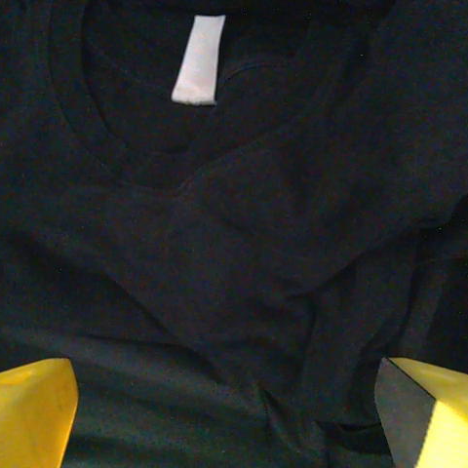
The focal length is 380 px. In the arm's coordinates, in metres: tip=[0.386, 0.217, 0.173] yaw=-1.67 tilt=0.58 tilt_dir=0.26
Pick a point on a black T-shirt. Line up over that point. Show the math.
Black T-shirt: pixel (207, 214)
Spot straight below the gripper: (271, 322)
Error right in the image ≈ -0.026 m
Error up in the image ≈ 0.052 m
Image right, in the arm's axes = (cos(yaw), sin(yaw)) = (cos(-1.67), sin(-1.67)) = (-0.099, -0.995)
Image up, in the arm's axes = (-sin(yaw), cos(yaw)) = (0.995, -0.099)
Move = error right × image right + error up × image up = -0.026 × (-0.099, -0.995) + 0.052 × (0.995, -0.099) = (0.054, 0.021) m
Target = tip + move = (0.386, 0.217) + (0.054, 0.021) = (0.440, 0.238) m
Length of the move = √(0.054² + 0.021²) = 0.058 m
Lined up before the move (within 0.02 m)? 0.058 ≥ 0.02, so no
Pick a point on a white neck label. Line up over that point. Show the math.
White neck label: pixel (199, 58)
Spot straight below the gripper: (271, 322)
Error right in the image ≈ -0.037 m
Error up in the image ≈ 0.144 m
Image right, in the arm's axes = (cos(yaw), sin(yaw)) = (cos(-1.67), sin(-1.67)) = (-0.099, -0.995)
Image up, in the arm's axes = (-sin(yaw), cos(yaw)) = (0.995, -0.099)
Move = error right × image right + error up × image up = -0.037 × (-0.099, -0.995) + 0.144 × (0.995, -0.099) = (0.147, 0.023) m
Target = tip + move = (0.386, 0.217) + (0.147, 0.023) = (0.533, 0.240) m
Length of the move = √(0.147² + 0.023²) = 0.149 m
Lined up before the move (within 0.02 m)? 0.149 ≥ 0.02, so no
